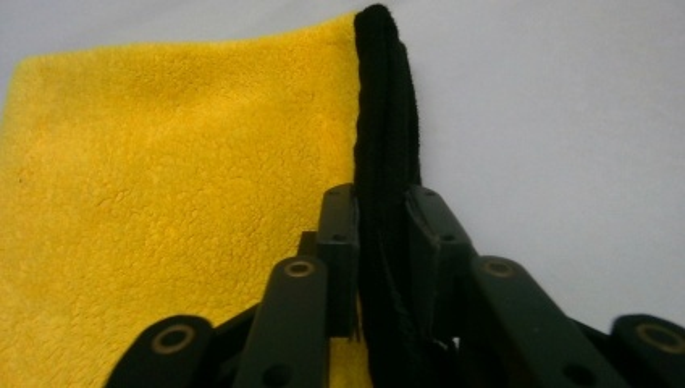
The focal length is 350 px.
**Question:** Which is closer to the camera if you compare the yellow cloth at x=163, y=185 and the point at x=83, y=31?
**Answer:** That's the yellow cloth at x=163, y=185.

